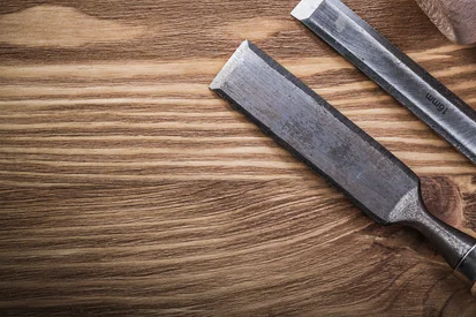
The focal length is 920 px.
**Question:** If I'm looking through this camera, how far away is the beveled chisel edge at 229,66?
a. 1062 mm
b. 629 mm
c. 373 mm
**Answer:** c. 373 mm

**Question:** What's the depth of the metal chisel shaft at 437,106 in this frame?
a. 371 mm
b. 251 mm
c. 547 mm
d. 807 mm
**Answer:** a. 371 mm

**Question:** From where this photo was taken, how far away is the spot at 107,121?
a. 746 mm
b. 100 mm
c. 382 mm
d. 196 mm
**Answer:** c. 382 mm

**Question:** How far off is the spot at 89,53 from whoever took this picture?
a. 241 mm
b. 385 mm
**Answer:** b. 385 mm

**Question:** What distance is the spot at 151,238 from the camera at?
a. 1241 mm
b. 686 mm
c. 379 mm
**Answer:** c. 379 mm

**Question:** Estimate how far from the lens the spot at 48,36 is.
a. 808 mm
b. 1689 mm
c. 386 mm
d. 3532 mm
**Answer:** c. 386 mm

